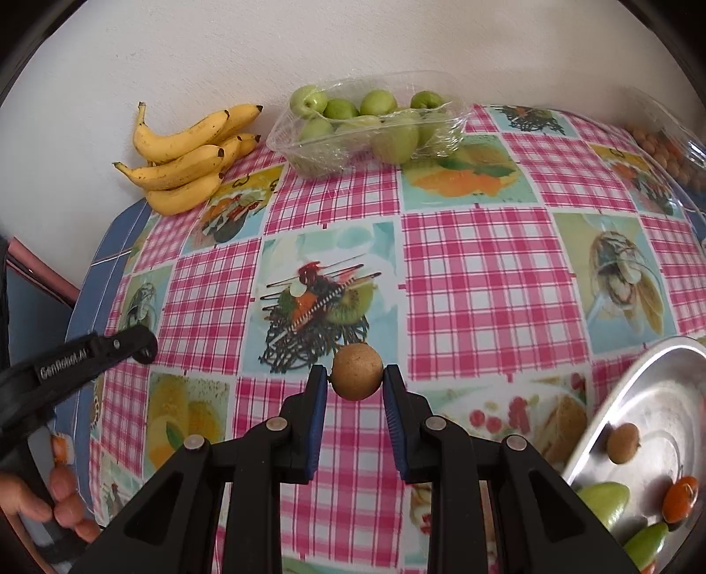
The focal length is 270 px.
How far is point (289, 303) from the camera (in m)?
0.197
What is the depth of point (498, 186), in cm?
18.8
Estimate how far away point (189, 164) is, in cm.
25.3
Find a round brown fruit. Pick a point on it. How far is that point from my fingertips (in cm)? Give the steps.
Where the fingertips would meet: pixel (353, 378), depth ~ 12.9 cm
Round brown fruit: pixel (356, 371), depth ~ 11.3 cm
Forward = object depth - fingertip depth = 11.3 - 12.9 = -1.6 cm
Right of the fingertips ~ 0.1 cm
Down from the fingertips ~ -0.8 cm
Straight-line distance = sqrt(forward**2 + right**2 + down**2) = sqrt((-1.6)**2 + 0.1**2 + (-0.8)**2) = 1.8 cm
